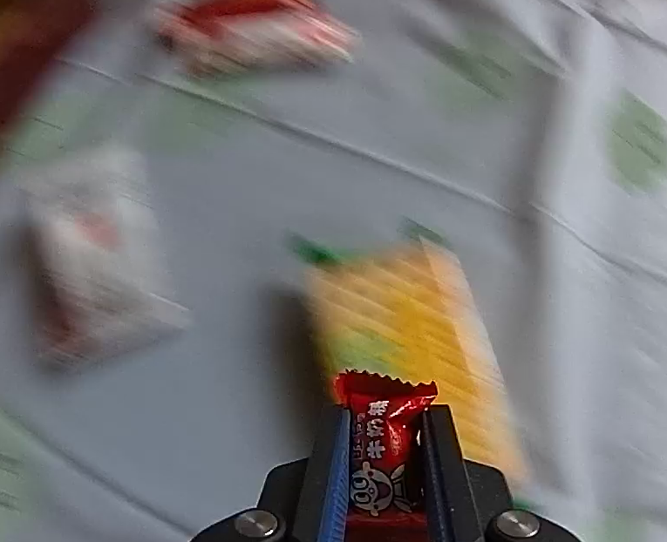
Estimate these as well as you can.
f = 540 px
**Question:** How far away from the viewer does the crinkly wrapper at <384, 444> sit in mm?
**Answer:** 111 mm

**Question:** Depth reading at the surface at <636, 137> in mm?
**Answer:** 237 mm

**Question:** I want to know how far the surface at <549, 181> is from the camera. Use mm.
**Answer:** 222 mm

**Question:** How far away from the viewer does the surface at <336, 15> sit in mm?
**Answer:** 272 mm

**Question:** Estimate the depth separation of the surface at <525, 9> relative to the surface at <229, 247>. Use mm.
**Answer:** 60 mm

**Question:** Quick one: depth of the surface at <429, 528> in mm?
**Answer:** 90 mm

**Question:** Tell me how far it is between the crinkly wrapper at <384, 444> and the surface at <229, 247>. Use mm.
**Answer:** 123 mm

